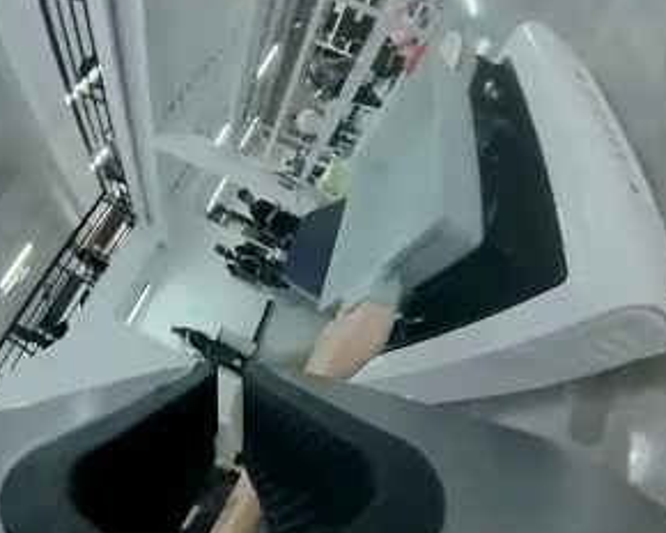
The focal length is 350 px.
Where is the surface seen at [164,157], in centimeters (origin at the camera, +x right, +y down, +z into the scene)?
(-205.6, -132.7, 379.1)

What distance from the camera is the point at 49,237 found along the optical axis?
5.994 meters

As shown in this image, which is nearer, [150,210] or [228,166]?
[228,166]

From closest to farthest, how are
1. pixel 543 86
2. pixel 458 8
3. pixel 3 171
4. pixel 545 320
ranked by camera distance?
pixel 545 320, pixel 543 86, pixel 458 8, pixel 3 171

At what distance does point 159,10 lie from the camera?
1.965 m

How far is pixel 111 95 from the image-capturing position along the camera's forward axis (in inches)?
98.66

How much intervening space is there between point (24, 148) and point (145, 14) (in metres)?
4.426

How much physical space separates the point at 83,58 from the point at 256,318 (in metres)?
5.031

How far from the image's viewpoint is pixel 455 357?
0.214 m

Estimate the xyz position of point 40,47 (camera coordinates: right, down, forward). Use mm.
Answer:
(-3870, -2934, 2985)

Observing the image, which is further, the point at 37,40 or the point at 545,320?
the point at 37,40

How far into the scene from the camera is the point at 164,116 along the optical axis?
324.9 centimetres

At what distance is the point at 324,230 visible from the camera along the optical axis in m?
1.082

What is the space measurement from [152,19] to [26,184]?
5.192 metres

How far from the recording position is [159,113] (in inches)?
119.41

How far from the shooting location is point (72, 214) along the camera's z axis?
245.29 inches

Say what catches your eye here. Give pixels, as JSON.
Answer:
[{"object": "pan", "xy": [407, 180]}]

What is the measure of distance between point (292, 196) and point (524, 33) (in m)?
3.278
